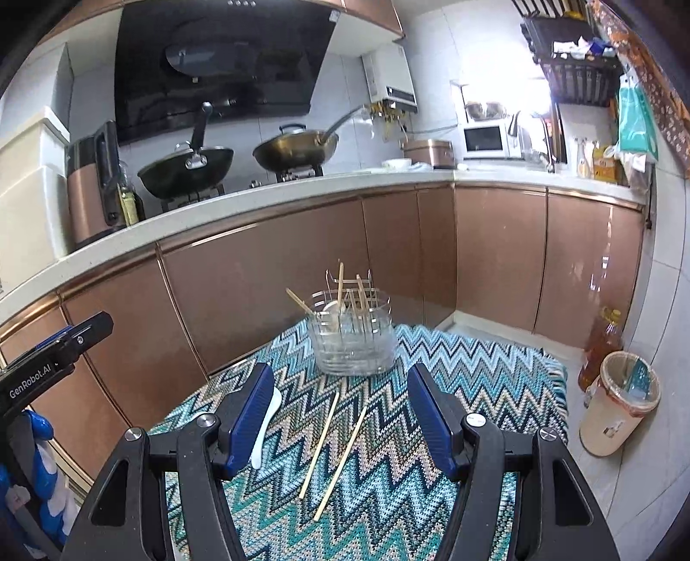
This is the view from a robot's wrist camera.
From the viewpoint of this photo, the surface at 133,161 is 694 mm away.
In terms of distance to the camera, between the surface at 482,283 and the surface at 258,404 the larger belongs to the surface at 482,283.
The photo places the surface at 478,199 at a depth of 995 mm.
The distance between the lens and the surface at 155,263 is 436 mm.
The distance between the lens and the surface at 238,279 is 569 mm.
